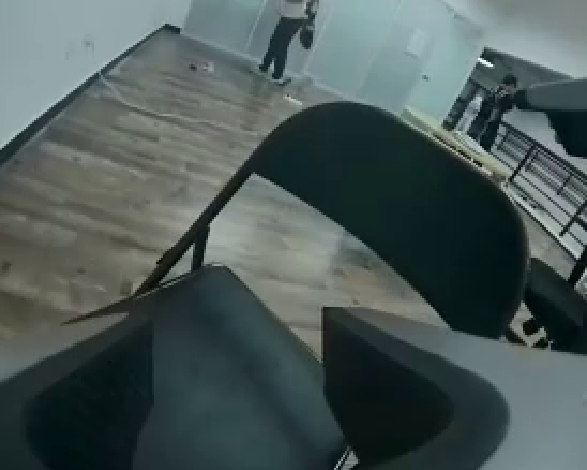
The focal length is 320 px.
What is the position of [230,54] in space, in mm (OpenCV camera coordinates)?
(-861, -2563, 4093)

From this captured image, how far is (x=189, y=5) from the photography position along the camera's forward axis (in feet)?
12.079

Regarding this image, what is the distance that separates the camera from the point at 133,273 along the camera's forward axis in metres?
0.952

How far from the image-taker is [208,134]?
190.2 centimetres

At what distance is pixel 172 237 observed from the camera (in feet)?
3.757

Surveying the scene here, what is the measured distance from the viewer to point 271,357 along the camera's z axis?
52.4cm

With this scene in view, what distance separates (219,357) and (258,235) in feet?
3.109

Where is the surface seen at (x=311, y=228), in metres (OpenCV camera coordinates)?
(0.091, -0.030, 1.645)

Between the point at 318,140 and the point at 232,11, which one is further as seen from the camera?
the point at 232,11

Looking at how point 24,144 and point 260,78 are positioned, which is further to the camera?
point 260,78

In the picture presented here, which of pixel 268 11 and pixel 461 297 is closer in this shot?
pixel 461 297

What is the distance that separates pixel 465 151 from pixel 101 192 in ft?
4.739

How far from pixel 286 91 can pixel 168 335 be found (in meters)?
3.752

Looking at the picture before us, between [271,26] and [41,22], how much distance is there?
405.3 centimetres

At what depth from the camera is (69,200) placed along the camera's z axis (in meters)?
0.992

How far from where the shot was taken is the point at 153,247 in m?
1.062

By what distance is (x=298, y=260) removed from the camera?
141.8 centimetres
